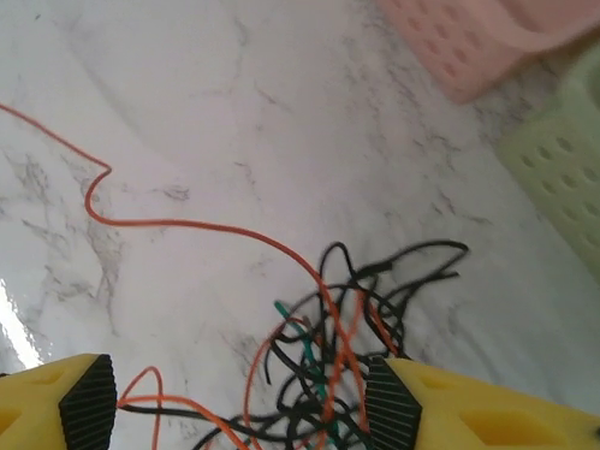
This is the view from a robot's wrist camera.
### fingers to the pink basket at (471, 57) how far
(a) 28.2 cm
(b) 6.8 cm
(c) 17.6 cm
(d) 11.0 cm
(c)

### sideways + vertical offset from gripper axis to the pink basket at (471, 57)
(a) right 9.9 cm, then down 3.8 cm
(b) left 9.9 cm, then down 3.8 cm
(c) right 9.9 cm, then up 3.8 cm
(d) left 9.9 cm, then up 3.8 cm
(c)

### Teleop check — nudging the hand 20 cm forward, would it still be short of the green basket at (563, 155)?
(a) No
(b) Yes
(a)

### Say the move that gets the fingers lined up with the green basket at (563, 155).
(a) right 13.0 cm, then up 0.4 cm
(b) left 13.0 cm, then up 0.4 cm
(a)

